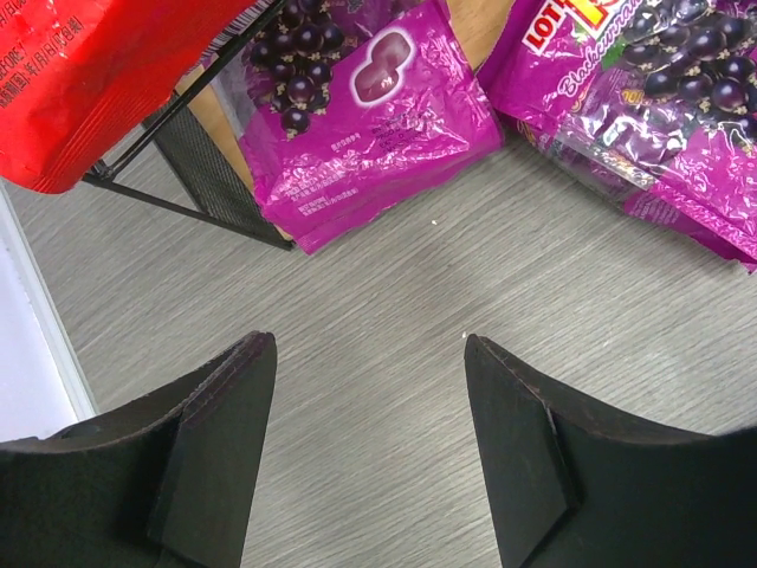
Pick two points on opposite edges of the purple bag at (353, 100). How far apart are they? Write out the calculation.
True span ~ 12.1 cm
Endpoints: (246, 158), (458, 45)
Span in pixels = sqrt((458 - 246)**2 + (158 - 45)**2) = 240 px
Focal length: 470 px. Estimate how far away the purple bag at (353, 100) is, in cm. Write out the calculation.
Depth = focal length * true span / span in pixels = 470 * 12.1 / 240 = 23.7 cm
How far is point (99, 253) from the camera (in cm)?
36.6
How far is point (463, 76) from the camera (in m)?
0.221
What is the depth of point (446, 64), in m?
0.221
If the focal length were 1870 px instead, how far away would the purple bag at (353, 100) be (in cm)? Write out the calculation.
Depth = focal length * true span / span in pixels = 1870 * 12.1 / 240 = 94.3 cm
